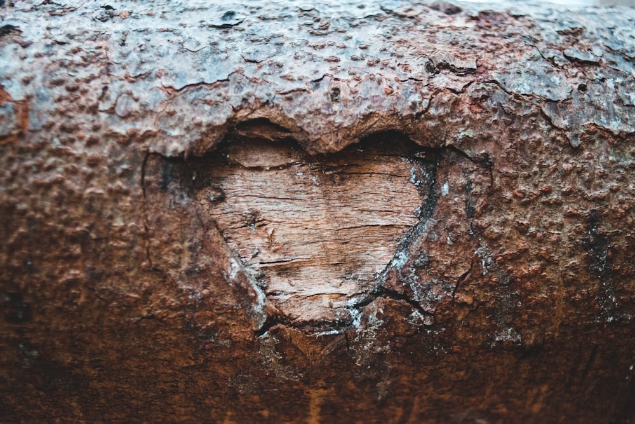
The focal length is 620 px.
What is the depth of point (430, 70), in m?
0.285
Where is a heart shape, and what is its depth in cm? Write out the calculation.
Location: (313, 215)
Endpoints: (202, 215), (420, 213)
Size in the image = √((420 - 202)² + (215 - 213)²) = 218 px
Actual size ≈ 10.0 cm
Depth = focal length × actual size / size in the image = 620 × 10.0 / 218 = 28.4 cm
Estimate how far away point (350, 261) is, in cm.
29.0
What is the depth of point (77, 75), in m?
0.265
